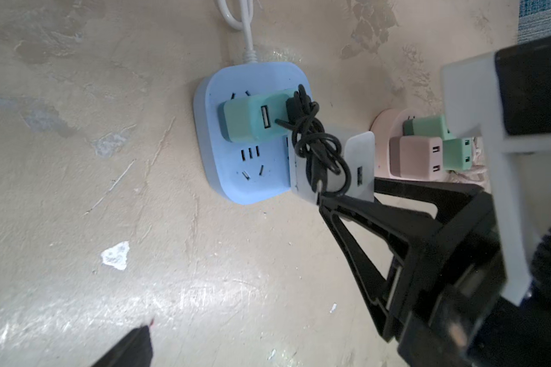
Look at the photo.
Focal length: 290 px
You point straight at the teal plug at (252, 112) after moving 2.3 cm left and 1.7 cm up.
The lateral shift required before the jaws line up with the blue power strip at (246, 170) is 3.0 cm left.
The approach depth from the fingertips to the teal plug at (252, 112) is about 12.1 cm.
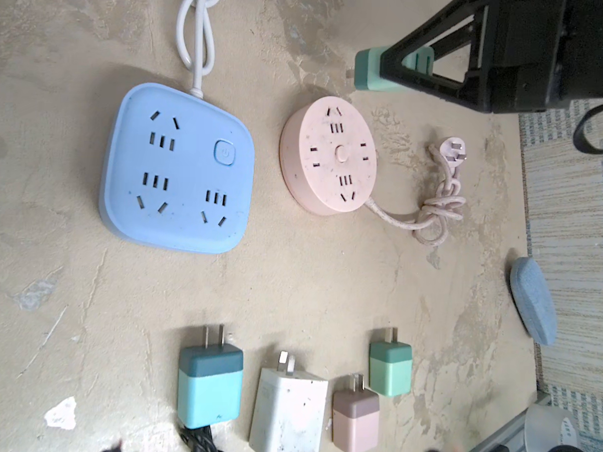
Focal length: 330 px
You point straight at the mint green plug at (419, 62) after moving 10.0 cm right and 8.3 cm up.
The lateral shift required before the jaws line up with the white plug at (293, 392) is 1.4 cm right.
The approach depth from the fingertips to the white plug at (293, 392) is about 11.9 cm.
